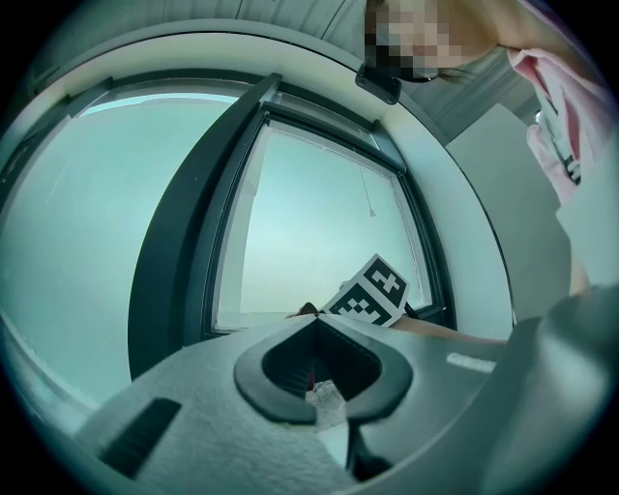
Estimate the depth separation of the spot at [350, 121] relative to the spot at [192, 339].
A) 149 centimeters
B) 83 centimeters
B
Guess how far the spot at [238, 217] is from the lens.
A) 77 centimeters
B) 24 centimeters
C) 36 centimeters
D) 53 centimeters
C
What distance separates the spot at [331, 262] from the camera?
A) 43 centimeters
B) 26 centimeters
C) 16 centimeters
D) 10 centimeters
A
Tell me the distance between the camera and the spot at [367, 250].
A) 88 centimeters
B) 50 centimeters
B
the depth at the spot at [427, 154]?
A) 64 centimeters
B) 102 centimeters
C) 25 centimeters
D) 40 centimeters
A
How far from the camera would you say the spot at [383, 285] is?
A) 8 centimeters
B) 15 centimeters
B
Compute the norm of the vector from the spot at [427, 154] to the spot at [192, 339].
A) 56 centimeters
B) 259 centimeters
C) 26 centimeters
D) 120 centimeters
D
